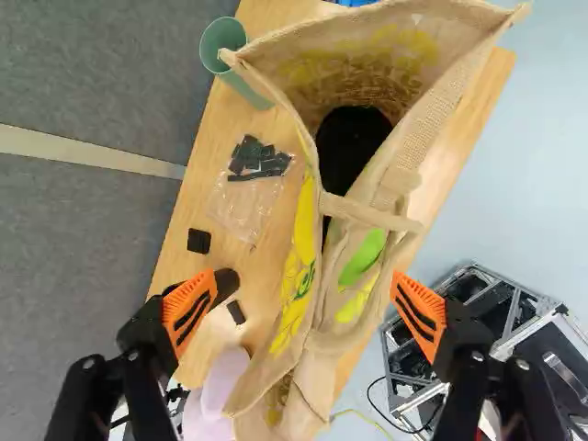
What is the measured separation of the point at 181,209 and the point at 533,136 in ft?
4.647

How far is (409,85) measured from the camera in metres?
0.279

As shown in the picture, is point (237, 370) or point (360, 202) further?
point (237, 370)

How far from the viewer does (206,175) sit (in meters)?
0.566

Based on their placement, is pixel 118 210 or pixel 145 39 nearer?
pixel 145 39

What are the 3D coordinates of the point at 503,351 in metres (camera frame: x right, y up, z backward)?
(0.512, -0.312, -0.553)

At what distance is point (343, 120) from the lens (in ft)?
1.433

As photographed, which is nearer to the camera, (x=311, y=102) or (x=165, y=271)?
(x=311, y=102)

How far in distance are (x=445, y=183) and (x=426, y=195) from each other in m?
0.040

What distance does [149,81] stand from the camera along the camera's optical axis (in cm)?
45.5

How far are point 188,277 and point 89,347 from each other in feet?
1.079

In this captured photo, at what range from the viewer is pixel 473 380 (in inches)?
3.72

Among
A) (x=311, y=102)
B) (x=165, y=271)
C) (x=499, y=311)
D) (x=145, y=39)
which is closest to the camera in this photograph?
(x=311, y=102)

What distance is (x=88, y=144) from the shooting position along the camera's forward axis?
0.402m

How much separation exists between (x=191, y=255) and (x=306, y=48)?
0.552 meters

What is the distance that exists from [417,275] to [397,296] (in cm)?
107.5

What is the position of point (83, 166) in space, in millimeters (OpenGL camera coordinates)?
(-416, 119, -412)

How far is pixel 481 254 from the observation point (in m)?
1.023

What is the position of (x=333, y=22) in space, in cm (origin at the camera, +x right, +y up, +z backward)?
(2.5, 16.1, -17.0)

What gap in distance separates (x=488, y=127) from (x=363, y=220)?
1192 millimetres

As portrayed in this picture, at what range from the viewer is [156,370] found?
10.6cm

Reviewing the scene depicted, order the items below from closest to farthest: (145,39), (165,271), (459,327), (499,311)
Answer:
(459,327)
(145,39)
(165,271)
(499,311)

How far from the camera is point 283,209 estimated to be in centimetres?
52.4
